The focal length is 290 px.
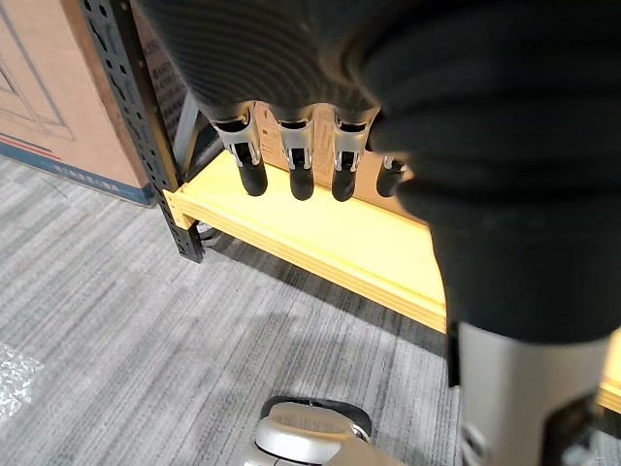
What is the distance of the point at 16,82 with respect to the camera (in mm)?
567

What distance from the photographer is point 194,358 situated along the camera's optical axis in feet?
1.847

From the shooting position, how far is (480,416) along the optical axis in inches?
2.41

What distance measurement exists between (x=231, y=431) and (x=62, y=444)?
0.271m

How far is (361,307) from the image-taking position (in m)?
0.657

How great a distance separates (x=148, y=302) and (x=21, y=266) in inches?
11.67

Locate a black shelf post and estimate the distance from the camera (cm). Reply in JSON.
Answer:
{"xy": [146, 125], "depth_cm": 44.9}

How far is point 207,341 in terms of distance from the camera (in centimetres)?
58.2

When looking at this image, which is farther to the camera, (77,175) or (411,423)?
(77,175)

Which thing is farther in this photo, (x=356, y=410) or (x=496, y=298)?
(x=356, y=410)

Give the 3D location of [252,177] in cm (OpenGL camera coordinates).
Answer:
(-3.5, 3.4, -15.5)

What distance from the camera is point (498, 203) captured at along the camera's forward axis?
0.044 meters

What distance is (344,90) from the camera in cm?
7.4

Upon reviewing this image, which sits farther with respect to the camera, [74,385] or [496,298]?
[74,385]

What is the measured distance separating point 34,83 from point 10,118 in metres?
0.201

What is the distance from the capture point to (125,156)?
2.080 ft

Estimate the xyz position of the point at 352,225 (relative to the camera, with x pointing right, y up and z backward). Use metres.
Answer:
(0.055, 0.027, -0.479)

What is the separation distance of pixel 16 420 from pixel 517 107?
2.507ft
